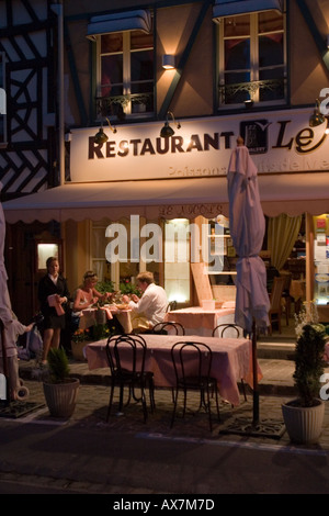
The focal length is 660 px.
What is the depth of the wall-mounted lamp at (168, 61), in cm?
1177.3
